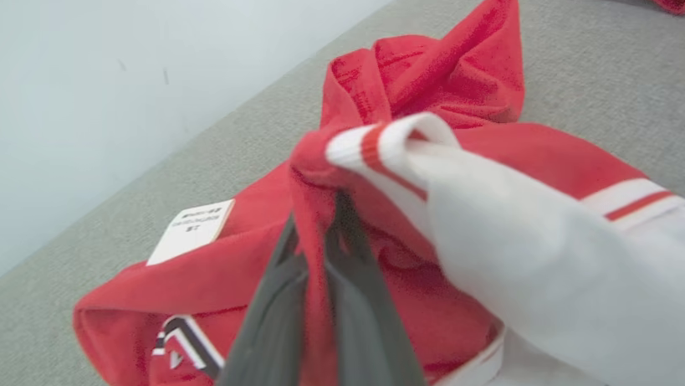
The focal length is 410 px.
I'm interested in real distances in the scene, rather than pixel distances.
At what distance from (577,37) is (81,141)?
18.56 inches

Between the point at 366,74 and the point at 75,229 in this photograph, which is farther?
the point at 75,229

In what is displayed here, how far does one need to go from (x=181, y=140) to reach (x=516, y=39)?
410mm

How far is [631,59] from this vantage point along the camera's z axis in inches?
9.53

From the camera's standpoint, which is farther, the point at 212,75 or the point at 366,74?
the point at 212,75

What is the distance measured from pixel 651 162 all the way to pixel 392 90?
127mm

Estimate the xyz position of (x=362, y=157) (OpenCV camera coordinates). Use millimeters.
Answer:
(4, -7, 79)

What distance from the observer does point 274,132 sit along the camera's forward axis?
0.299 metres

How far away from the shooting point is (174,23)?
43.2 centimetres

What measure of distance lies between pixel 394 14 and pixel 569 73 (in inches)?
7.56

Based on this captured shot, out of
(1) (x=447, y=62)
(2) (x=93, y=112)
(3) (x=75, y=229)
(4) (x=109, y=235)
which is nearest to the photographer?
(1) (x=447, y=62)

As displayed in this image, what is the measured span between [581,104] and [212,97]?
1.341 ft

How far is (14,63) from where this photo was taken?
357 millimetres

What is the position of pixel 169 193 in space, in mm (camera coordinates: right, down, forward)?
(-126, 0, 292)

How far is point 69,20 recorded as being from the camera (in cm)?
36.9

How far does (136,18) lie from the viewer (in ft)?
1.332

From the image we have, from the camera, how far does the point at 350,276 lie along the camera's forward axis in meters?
0.077

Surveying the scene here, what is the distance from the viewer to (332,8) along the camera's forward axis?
0.553m

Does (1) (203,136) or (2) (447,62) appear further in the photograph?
(1) (203,136)

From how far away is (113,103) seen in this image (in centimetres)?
43.1

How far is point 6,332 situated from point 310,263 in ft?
0.907

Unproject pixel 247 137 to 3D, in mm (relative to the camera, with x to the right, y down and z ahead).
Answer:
(-74, -42, 309)

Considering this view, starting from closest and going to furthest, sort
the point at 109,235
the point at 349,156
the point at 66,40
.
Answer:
1. the point at 349,156
2. the point at 109,235
3. the point at 66,40
